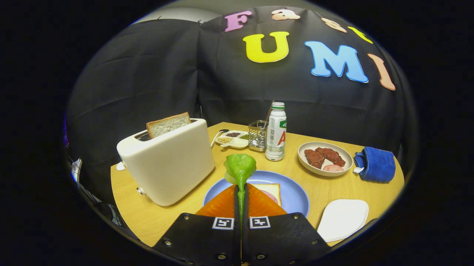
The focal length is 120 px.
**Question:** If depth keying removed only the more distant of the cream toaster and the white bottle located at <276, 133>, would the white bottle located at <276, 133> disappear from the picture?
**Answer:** yes

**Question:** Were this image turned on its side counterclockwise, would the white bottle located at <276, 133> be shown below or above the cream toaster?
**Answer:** above

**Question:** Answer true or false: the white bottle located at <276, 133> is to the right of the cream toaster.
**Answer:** true

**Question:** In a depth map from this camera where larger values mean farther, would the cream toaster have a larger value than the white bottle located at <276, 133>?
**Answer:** no

